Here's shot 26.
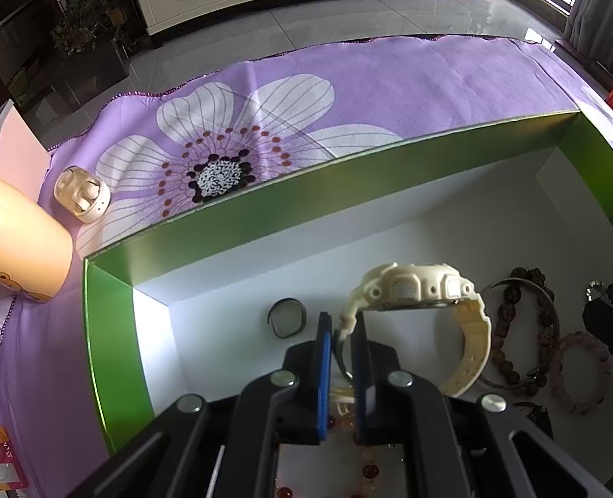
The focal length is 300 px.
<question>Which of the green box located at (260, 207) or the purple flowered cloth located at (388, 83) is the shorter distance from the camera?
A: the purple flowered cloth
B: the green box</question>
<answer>B</answer>
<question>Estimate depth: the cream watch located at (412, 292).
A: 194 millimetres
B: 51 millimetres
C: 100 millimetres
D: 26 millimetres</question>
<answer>C</answer>
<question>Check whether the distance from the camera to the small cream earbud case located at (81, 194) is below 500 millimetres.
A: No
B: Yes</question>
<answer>B</answer>
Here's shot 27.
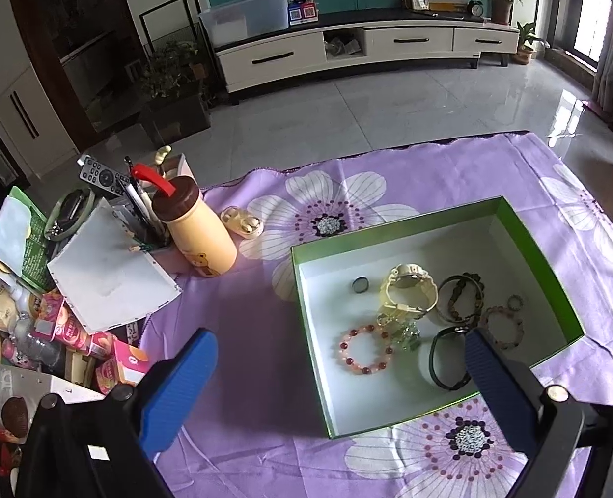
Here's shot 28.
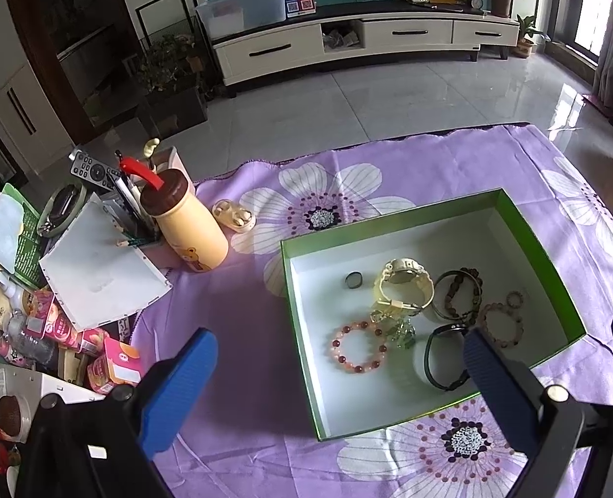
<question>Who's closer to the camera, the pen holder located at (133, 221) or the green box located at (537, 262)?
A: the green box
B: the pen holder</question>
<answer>A</answer>
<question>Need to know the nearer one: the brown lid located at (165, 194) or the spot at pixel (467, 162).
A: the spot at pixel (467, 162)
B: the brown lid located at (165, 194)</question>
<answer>B</answer>
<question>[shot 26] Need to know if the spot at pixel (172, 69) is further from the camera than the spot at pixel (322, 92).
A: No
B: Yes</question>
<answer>B</answer>
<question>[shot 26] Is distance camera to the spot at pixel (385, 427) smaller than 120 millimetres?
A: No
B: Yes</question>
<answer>B</answer>
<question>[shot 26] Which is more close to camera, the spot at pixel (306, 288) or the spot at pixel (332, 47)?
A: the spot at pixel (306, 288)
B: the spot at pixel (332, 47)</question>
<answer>A</answer>
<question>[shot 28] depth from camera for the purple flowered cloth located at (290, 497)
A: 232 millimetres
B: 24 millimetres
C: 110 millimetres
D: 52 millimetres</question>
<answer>A</answer>
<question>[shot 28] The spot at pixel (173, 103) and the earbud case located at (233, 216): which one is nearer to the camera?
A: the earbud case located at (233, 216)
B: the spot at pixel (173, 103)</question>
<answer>A</answer>
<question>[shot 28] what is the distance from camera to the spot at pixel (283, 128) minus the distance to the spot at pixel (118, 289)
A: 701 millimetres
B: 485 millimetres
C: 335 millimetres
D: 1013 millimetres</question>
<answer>D</answer>
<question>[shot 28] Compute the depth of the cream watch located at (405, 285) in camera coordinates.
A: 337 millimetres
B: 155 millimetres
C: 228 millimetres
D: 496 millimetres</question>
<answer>A</answer>
